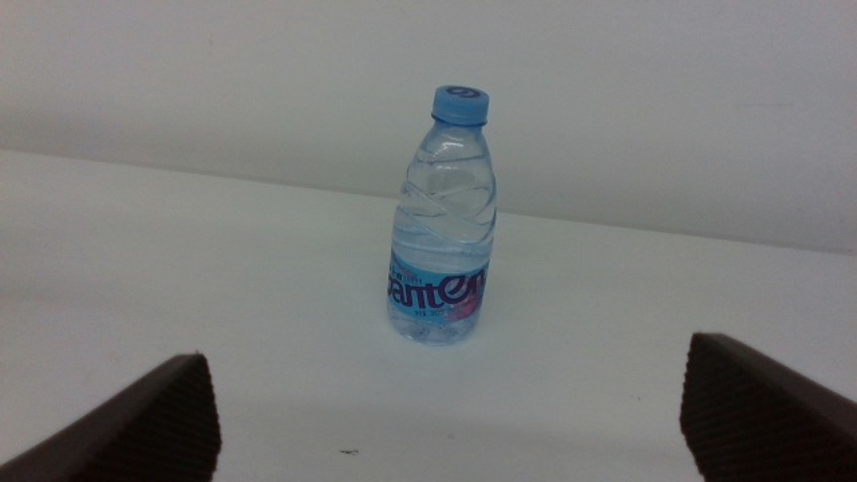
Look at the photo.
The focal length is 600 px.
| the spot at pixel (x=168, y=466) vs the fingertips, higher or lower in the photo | lower |
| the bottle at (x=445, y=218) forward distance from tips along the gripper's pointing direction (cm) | 22.9 |
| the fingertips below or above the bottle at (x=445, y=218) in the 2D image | below |
